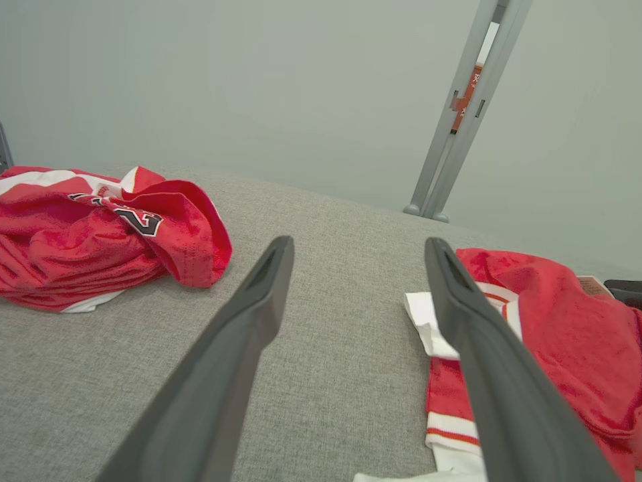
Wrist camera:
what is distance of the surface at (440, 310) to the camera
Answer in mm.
roughly 86 millimeters
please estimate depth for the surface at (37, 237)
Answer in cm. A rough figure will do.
roughly 22 centimeters
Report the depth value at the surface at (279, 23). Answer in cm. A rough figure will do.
roughly 59 centimeters
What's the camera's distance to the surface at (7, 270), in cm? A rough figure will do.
roughly 22 centimeters
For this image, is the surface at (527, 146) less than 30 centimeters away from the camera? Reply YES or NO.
NO
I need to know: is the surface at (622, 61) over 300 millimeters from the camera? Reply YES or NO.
YES
